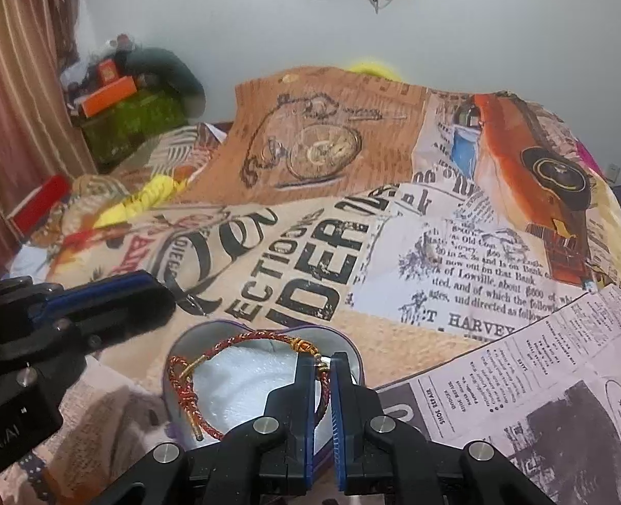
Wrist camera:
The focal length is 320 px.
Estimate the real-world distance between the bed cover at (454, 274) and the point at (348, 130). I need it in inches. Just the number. 15.4
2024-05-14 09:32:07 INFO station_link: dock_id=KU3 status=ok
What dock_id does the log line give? The log line gives the dock_id as KU3.
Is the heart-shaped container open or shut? The heart-shaped container is open.
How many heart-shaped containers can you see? Just one
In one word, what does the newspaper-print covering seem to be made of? Fabric
